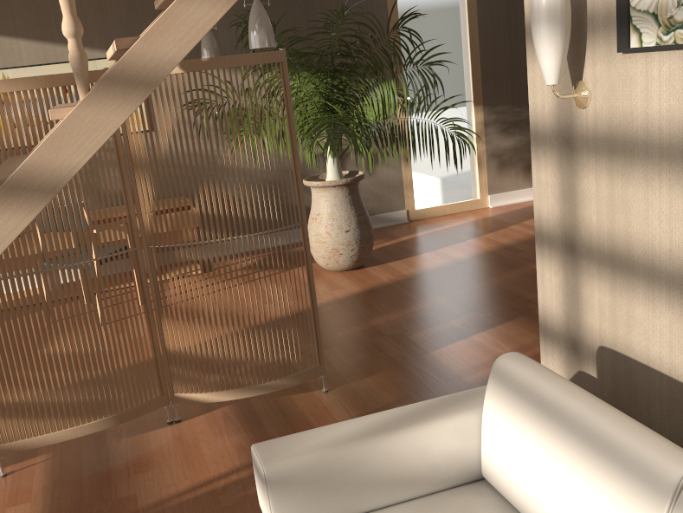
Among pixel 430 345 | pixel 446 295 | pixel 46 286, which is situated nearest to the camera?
pixel 46 286

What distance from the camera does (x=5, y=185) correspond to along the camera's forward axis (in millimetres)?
2076

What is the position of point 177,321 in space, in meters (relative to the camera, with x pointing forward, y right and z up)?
(3.51, -0.75, -0.30)

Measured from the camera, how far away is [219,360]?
4.38 meters

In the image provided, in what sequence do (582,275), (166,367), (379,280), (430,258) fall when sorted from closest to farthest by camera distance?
(582,275), (166,367), (379,280), (430,258)

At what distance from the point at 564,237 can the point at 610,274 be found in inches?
9.4

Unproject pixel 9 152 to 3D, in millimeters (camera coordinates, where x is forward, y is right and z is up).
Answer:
(3073, -1322, 416)

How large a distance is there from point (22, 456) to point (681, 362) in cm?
284

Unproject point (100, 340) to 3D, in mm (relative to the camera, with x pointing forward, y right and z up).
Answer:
(3372, -1057, -367)

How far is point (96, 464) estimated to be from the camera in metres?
3.33

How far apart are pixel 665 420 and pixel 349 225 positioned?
12.4 feet

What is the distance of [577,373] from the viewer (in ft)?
8.29

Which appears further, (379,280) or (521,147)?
(521,147)

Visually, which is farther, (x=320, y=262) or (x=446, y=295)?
(x=320, y=262)

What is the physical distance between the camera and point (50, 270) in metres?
3.22

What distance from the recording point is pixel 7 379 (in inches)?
127

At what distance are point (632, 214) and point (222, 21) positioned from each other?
16.9 ft

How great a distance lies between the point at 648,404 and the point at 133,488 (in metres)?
2.01

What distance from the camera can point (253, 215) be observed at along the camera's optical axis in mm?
6964

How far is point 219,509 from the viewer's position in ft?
9.43

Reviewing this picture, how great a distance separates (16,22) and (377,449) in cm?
534

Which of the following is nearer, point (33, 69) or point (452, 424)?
point (452, 424)

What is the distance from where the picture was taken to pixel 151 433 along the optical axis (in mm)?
3563
